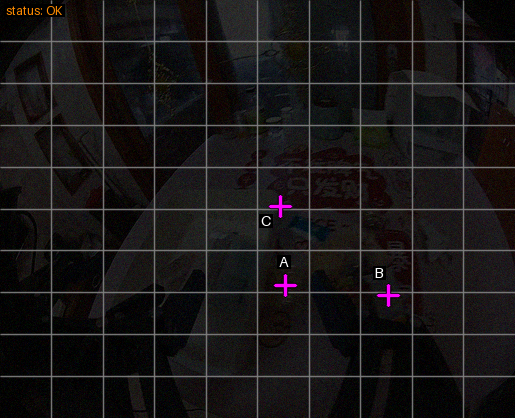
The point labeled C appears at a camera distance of 45.0 cm.
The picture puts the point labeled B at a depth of 22.1 cm.
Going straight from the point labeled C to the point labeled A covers 20.8 cm.
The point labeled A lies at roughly 29.1 cm from the camera.
